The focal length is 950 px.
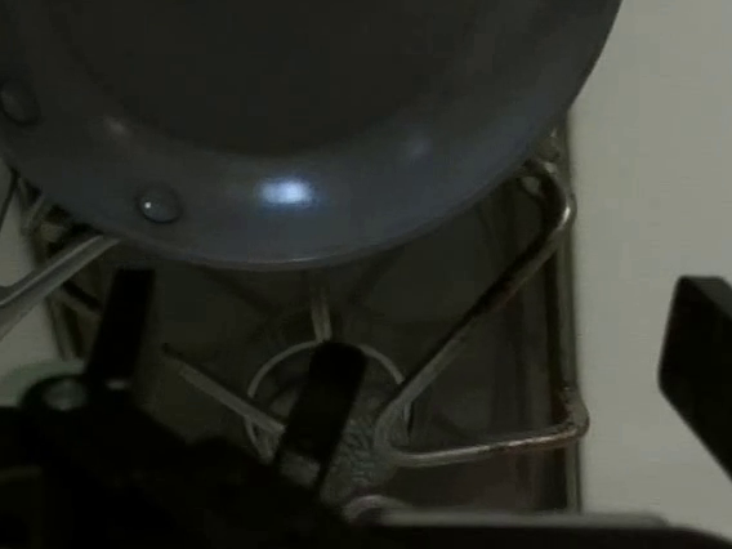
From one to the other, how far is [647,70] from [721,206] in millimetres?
70

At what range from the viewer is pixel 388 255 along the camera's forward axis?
0.40m

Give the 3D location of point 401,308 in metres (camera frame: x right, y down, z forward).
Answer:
(0.014, 0.014, 0.412)

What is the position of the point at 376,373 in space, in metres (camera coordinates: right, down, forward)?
(0.004, 0.043, 0.424)

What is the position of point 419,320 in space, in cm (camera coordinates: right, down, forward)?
(2.2, 1.9, 41.6)

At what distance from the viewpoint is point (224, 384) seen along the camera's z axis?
41.3 centimetres

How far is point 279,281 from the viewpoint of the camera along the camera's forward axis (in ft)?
1.31

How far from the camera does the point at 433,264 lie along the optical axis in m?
0.41

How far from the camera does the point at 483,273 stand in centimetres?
41.0

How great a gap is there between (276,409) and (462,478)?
95 mm

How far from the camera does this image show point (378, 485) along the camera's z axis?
1.478 ft

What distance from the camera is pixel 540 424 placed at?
450 mm

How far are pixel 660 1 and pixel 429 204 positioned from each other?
130 millimetres

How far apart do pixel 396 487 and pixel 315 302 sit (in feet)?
0.35

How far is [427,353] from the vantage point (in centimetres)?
42.1

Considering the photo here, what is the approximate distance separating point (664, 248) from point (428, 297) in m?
0.10

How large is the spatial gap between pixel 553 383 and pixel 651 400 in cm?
4.7

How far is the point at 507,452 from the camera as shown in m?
0.45
